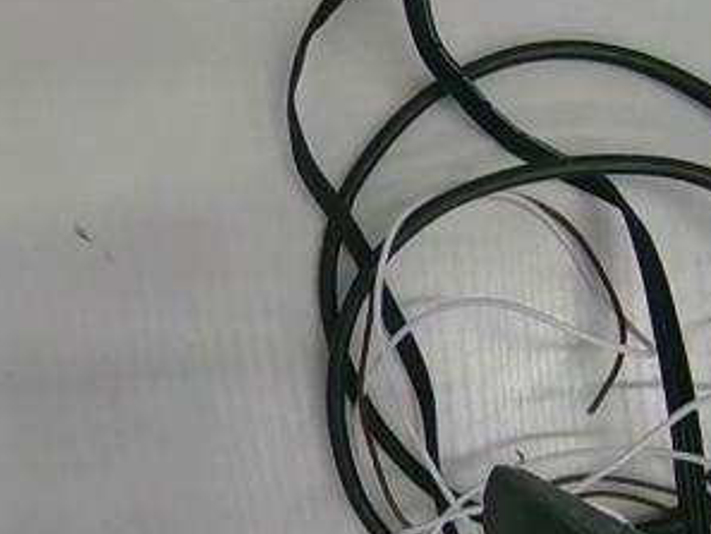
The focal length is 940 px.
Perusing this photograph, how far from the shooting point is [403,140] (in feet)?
0.974

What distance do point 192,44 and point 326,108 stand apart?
46 mm

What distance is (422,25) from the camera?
0.291m

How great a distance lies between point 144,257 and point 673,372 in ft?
0.527

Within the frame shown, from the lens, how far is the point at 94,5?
0.972ft

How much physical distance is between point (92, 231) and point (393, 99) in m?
0.101

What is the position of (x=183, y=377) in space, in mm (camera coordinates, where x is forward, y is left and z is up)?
(288, 54, -34)

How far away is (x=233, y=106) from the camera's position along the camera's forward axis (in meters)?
0.296

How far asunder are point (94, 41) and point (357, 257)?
0.107m

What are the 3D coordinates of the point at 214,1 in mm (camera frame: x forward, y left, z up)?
(298, 44, 82)

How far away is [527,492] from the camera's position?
0.134 m

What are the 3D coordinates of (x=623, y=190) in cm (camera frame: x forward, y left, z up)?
(29.8, -7.9, 2.2)

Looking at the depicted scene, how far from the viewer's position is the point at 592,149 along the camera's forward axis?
29.9 centimetres

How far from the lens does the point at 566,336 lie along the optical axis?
0.294 meters

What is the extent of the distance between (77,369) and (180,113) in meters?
0.086

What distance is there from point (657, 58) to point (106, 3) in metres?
0.167

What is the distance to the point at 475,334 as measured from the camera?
0.293m

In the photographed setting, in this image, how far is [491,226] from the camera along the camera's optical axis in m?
0.296
